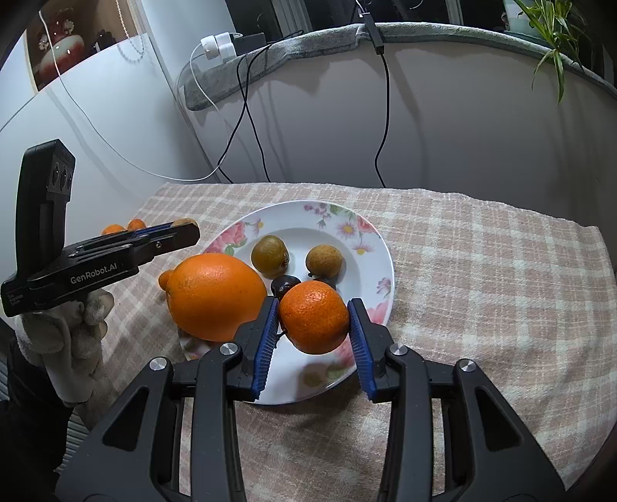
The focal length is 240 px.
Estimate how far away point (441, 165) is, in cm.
35.1
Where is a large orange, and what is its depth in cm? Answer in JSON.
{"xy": [215, 293], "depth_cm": 13.4}
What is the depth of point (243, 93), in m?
0.39
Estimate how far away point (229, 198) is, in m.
0.34
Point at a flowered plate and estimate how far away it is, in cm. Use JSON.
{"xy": [299, 375], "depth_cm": 13.2}
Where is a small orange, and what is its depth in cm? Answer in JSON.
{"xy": [313, 312], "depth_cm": 10.2}
